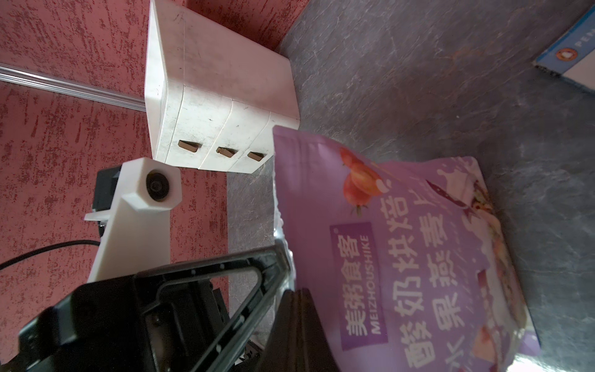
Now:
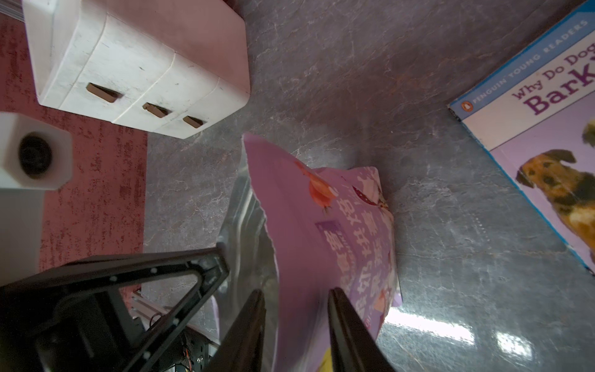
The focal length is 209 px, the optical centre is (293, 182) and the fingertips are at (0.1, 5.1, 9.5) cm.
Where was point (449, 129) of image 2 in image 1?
[544, 91]
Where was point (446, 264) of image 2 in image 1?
[589, 282]
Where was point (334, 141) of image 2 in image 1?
[388, 144]
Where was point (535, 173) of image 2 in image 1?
out of view
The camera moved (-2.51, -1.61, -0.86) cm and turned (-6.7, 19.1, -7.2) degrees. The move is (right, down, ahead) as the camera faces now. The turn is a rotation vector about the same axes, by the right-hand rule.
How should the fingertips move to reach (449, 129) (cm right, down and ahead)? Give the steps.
Same point in image 1: (544, 91)
Lens distortion: small, but non-square pixels can throw off triangulation
Depth ≈ 24.4 cm
Right of the camera ≈ 18.2 cm
Down from the camera ≈ -5.8 cm
From the fingertips = (right, down, depth) - fingertips = (18.2, -5.8, 24.4) - (0.1, 5.1, 9.5) = (18.1, -10.9, 14.9) cm
Between the fingers? no
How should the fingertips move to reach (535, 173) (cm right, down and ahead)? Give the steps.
Same point in image 1: out of view, so can't triangulate
Depth ≈ 20.0 cm
Right of the camera = (x - centre x) * depth / focal length = (535 - 293) * 20.0 / 209 = 23.2 cm
Down from the camera = (y - centre y) * depth / focal length = (173 - 182) * 20.0 / 209 = -0.9 cm
From the fingertips = (right, down, depth) - fingertips = (23.2, -0.9, 20.0) - (0.1, 5.1, 9.5) = (23.1, -6.0, 10.5) cm
Between the fingers? no
